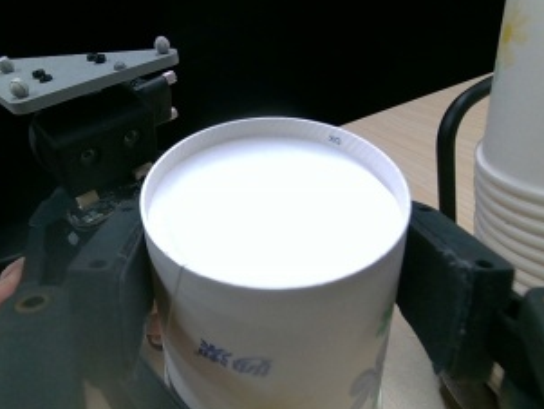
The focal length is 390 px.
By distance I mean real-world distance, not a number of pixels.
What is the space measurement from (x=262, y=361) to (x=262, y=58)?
2.580 ft

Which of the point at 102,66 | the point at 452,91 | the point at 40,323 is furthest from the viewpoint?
the point at 452,91

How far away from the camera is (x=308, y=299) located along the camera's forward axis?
0.224 feet

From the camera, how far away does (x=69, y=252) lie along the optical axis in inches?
5.70

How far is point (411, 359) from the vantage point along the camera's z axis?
20.9 cm

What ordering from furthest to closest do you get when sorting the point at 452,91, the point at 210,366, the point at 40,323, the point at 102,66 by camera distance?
1. the point at 452,91
2. the point at 102,66
3. the point at 210,366
4. the point at 40,323

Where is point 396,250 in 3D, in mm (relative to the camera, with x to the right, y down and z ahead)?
(23, 9, 77)

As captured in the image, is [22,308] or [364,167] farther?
[364,167]

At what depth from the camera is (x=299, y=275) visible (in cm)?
7.0

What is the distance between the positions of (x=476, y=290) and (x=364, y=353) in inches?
0.99

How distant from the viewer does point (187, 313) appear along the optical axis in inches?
2.93

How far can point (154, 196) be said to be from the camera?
0.271 feet

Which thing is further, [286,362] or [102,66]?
[102,66]

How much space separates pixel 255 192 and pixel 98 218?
3.63 inches

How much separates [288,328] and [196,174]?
40mm

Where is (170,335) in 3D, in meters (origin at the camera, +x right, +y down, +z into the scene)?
(-0.022, 0.028, 0.083)

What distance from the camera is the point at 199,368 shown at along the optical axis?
0.080 m

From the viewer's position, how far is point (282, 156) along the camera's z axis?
9.5 centimetres

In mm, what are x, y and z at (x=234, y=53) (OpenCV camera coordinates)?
(-77, -299, 771)

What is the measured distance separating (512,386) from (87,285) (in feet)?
0.248

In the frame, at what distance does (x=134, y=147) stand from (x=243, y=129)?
0.074m

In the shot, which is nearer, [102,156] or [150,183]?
[150,183]

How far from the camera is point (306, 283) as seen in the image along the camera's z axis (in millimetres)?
67
